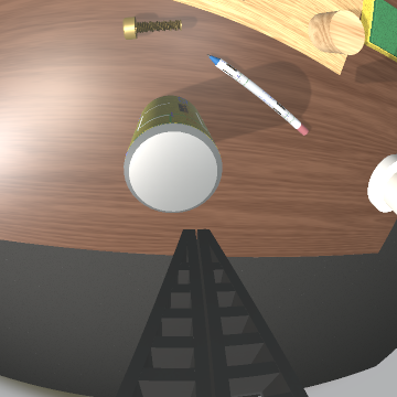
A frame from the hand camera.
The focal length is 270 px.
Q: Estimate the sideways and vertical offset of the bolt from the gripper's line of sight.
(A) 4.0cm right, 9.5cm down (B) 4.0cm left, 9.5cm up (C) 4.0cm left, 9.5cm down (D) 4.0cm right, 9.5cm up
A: (B)
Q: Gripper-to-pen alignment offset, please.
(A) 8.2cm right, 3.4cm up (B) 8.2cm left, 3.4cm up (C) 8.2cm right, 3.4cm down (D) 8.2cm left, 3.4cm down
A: (A)
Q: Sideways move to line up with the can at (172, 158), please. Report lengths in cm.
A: 0.9cm left.
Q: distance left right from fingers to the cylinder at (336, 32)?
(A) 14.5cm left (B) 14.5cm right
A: (B)
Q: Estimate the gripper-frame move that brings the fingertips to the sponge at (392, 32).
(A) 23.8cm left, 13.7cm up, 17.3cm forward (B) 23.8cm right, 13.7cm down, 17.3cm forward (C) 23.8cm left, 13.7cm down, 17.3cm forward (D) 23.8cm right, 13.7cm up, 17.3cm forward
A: (D)
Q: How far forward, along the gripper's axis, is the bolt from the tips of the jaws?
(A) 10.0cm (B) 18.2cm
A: (B)
